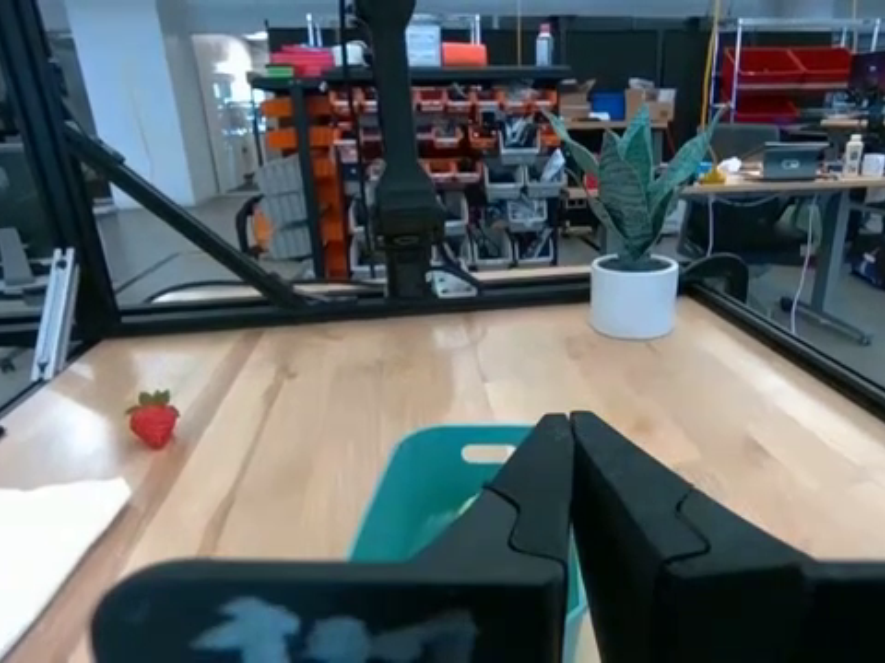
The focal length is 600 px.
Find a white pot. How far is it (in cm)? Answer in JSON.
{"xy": [635, 295], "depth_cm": 63.4}
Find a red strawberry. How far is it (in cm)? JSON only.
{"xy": [150, 415], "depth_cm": 46.1}
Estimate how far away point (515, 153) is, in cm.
223.5
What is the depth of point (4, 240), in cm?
273.3
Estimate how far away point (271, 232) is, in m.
2.731
